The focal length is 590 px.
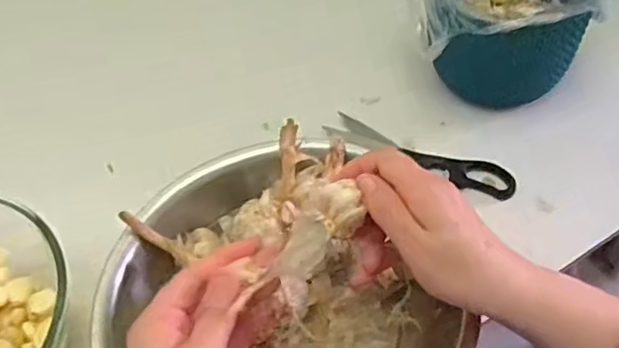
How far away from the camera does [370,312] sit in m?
0.460

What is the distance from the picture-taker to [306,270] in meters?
0.378

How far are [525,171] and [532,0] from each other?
381 millimetres

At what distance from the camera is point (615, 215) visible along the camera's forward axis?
812 mm

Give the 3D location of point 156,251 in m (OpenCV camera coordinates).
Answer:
(-0.118, 0.062, 0.477)

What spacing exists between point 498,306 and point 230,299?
0.161 metres

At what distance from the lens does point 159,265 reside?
1.566ft

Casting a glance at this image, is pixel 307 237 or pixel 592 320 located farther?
pixel 307 237

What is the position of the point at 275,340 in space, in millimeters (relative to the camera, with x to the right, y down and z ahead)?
(-25, 127, 453)

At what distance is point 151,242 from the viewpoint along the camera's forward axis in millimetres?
471

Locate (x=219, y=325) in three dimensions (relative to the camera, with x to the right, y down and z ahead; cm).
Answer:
(-5.1, 8.7, 34.5)

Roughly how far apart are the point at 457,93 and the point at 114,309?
0.389m

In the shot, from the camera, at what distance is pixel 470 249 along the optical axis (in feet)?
1.141

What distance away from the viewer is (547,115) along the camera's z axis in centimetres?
86.2

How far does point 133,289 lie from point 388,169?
21.8 cm

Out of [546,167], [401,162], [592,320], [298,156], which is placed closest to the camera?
[592,320]

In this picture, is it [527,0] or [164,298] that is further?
[527,0]

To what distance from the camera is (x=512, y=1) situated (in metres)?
0.618

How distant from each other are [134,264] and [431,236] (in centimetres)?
23.6

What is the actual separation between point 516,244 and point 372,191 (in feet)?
0.718

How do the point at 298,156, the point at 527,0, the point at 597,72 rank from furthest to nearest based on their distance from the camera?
the point at 597,72
the point at 527,0
the point at 298,156

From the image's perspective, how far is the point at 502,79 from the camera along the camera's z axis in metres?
0.574

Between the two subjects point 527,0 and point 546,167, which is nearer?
point 527,0
